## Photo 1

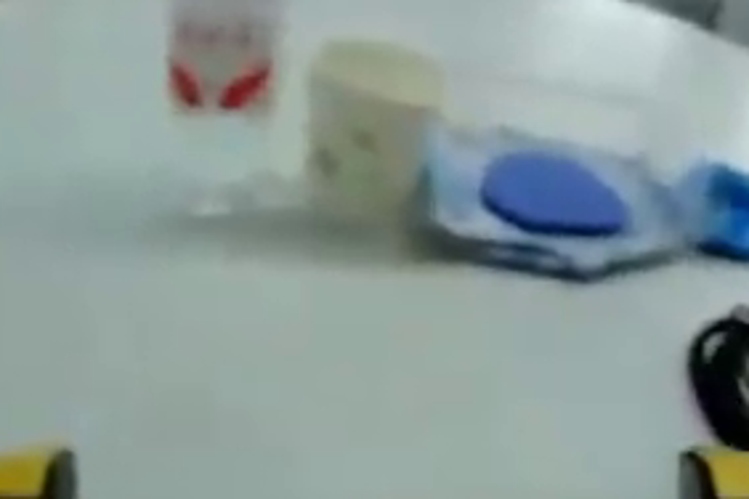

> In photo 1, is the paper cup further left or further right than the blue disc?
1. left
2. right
1.
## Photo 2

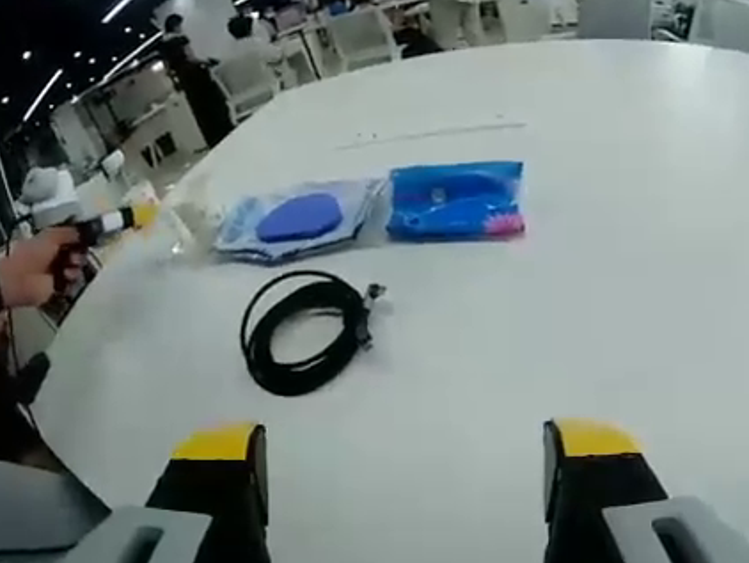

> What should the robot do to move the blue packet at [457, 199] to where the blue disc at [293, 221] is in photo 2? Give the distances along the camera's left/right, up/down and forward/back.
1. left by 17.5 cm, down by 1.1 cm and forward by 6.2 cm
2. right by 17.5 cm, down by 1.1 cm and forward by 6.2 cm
1.
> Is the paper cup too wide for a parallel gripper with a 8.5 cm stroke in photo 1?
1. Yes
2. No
2.
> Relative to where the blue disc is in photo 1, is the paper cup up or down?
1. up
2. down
1.
